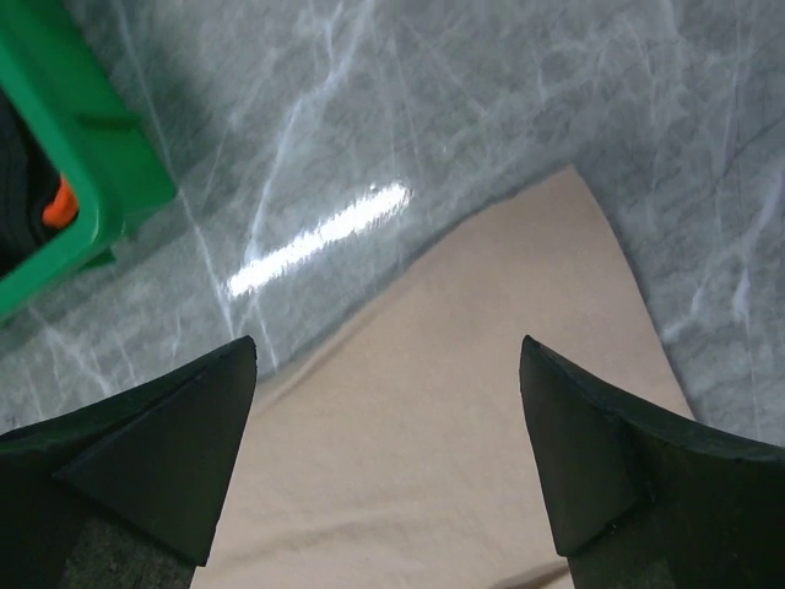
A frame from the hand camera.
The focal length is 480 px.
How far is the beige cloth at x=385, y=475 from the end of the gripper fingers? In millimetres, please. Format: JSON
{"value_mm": 136}
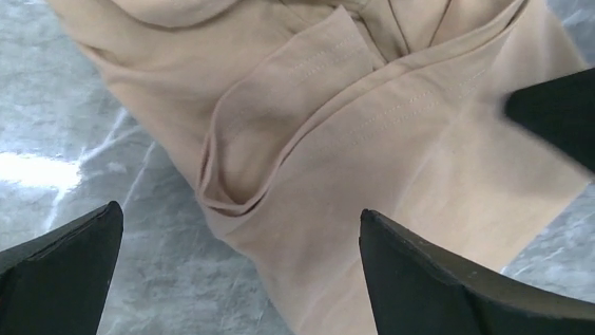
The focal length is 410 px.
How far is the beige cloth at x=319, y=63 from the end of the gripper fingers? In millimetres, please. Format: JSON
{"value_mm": 95}
